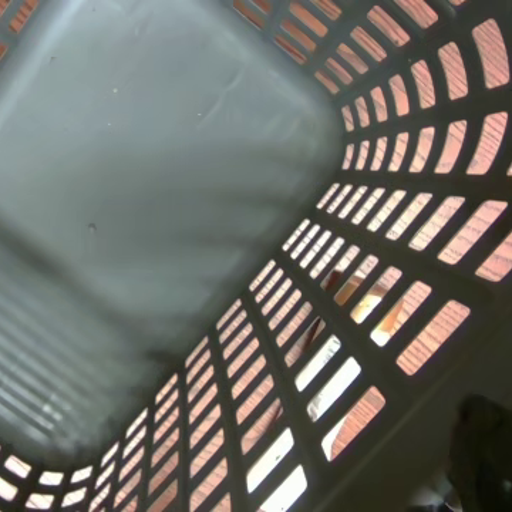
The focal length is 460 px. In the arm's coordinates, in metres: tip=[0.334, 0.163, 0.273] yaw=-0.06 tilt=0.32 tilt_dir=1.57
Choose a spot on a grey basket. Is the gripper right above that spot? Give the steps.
Grey basket: at (447, 282)
Spot straight below the gripper: (206, 254)
Offset right in the image ≈ 0.081 m
Offset up in the image ≈ 0.018 m, ignoring height (the point only appears below the landing spot because of the viewpoint)
Image right, in the arm's axes = (cos(yaw), sin(yaw)) = (cos(-0.06), sin(-0.06)) = (0.998, -0.060)
Image up, in the arm's axes = (-sin(yaw), cos(yaw)) = (0.060, 0.998)
Move = offset right × image right + offset up × image up = 0.081 × (0.998, -0.060) + 0.018 × (0.060, 0.998) = (0.082, 0.013) m
Target = tip + move = (0.334, 0.163) + (0.082, 0.013) = (0.416, 0.176) m
Length of the move = √(0.082² + 0.013²) = 0.083 m
Lined up (within 0.02 m)? 0.083 ≥ 0.02, so no
